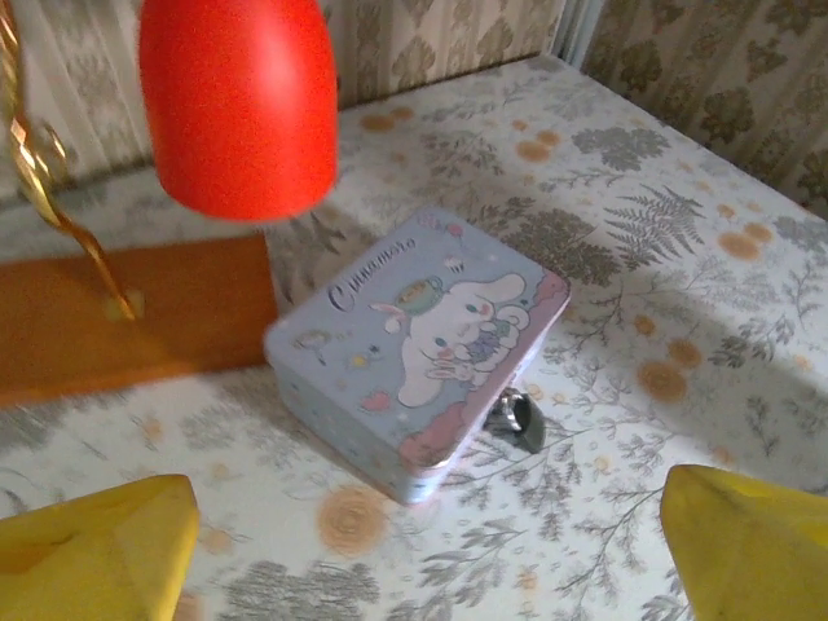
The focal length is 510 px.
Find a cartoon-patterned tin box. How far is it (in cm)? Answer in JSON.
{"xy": [395, 362], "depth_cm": 29.4}
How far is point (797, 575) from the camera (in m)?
0.061
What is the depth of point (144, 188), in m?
0.472
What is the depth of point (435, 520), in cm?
31.3
